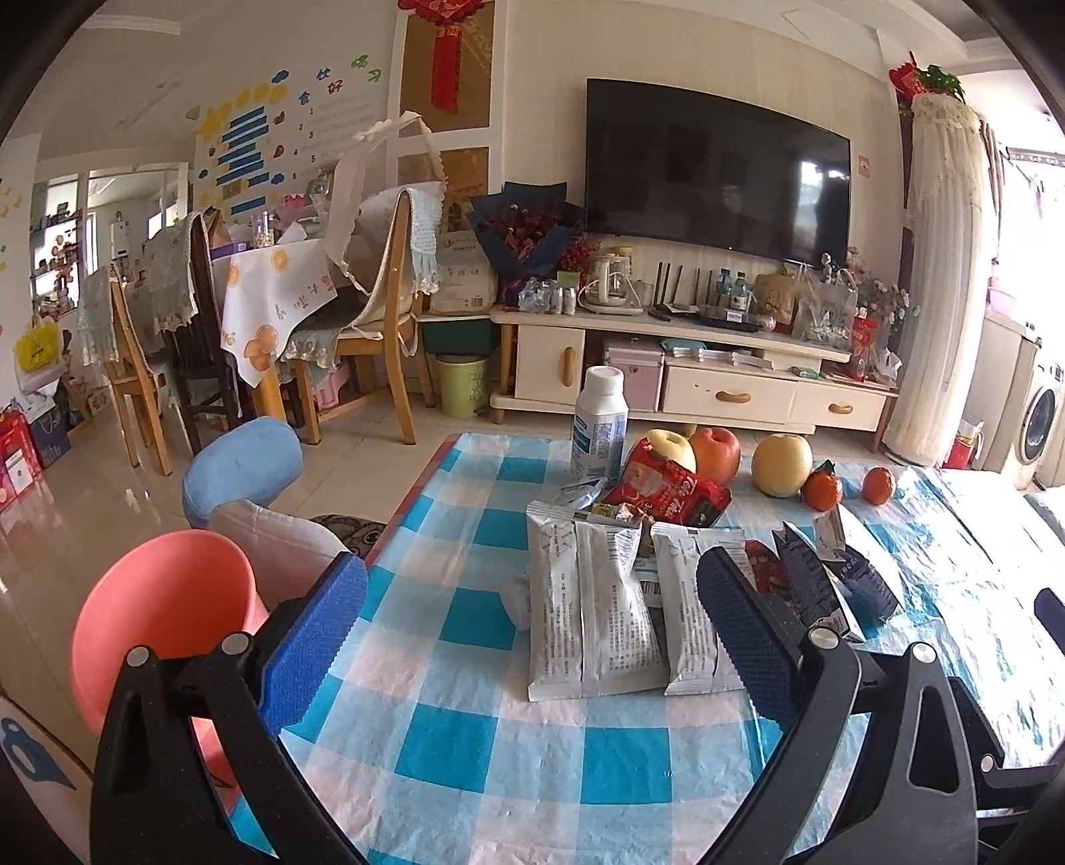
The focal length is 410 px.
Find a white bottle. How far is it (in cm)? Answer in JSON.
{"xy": [600, 426], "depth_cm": 41.9}
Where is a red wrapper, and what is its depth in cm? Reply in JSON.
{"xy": [666, 493], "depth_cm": 38.5}
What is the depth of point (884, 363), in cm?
125.2
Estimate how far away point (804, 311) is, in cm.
134.2
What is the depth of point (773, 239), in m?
1.37
